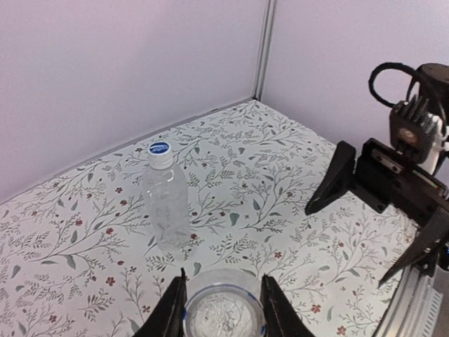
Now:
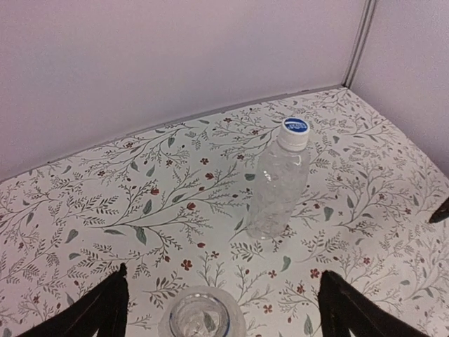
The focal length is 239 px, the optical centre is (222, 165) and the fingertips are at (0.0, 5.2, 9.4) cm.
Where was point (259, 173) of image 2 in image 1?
[145, 193]
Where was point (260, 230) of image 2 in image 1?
[169, 243]
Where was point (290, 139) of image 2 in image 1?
[155, 160]
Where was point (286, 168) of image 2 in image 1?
[162, 185]
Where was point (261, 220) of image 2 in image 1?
[169, 234]
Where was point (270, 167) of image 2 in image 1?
[150, 186]
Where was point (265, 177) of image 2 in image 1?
[150, 197]
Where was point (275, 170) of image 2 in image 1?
[155, 188]
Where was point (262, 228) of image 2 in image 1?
[171, 241]
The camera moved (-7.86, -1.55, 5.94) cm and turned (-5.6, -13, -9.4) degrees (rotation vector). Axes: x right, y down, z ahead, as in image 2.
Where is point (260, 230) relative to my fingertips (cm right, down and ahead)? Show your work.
In image 1: (169, 243)
Lens distortion: too large to triangulate
Estimated depth ≈ 34.6 cm
Right of the camera ≈ 5.7 cm
Down from the camera ≈ 9.7 cm
Offset = (right, down, depth) − fingertips = (5.7, 9.7, 34.6) − (0.0, 5.2, 9.4) = (5.7, 4.5, 25.2) cm
Would closing now pinch that exact spot? no
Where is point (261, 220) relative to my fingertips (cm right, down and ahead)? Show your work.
In image 1: (169, 234)
Lens distortion: too large to triangulate
Estimated depth ≈ 32.4 cm
Right of the camera ≈ 5.4 cm
Down from the camera ≈ 7.7 cm
Offset = (right, down, depth) − fingertips = (5.4, 7.7, 32.4) − (0.0, 5.2, 9.4) = (5.4, 2.5, 23.0) cm
Would closing now pinch that exact spot? no
